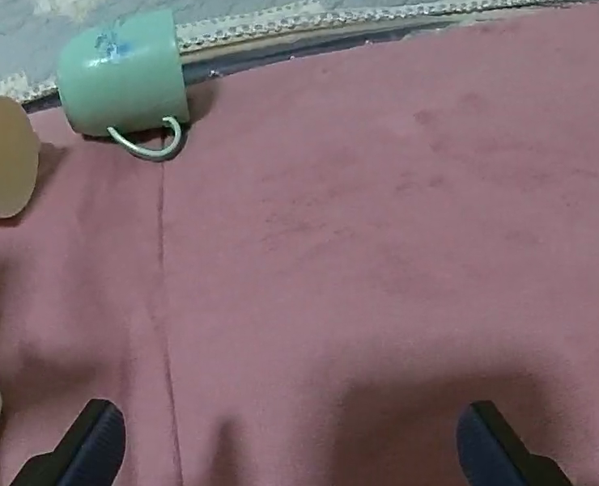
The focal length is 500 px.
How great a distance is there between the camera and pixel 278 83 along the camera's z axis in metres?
0.377

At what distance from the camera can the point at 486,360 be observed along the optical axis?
179mm

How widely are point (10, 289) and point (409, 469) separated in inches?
8.78

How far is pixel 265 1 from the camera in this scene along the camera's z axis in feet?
1.456

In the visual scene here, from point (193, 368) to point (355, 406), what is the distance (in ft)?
0.252

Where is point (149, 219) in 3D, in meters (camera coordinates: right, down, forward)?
(-0.091, -0.015, 0.294)

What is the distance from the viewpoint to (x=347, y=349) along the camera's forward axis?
0.194 m

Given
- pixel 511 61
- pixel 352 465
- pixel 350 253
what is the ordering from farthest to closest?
1. pixel 511 61
2. pixel 350 253
3. pixel 352 465

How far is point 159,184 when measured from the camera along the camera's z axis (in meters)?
0.317

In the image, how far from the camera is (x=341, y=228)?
0.242 m

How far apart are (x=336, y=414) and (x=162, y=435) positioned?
3.03 inches

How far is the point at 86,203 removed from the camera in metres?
0.298

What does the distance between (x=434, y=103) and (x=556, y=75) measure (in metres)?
0.123

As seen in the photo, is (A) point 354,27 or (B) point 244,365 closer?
(B) point 244,365

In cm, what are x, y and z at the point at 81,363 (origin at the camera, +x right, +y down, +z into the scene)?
(-10.4, 5.6, 21.6)

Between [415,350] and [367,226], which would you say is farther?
[367,226]

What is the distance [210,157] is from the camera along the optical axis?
317 millimetres

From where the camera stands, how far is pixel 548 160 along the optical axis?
0.264 m

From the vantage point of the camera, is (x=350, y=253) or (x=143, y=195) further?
(x=143, y=195)

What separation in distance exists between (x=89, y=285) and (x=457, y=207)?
0.646ft

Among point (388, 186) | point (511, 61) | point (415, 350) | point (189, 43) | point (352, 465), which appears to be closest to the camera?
point (352, 465)

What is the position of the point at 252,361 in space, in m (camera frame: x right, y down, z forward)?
(-0.020, 0.049, 0.202)

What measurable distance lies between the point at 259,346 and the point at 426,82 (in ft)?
0.807
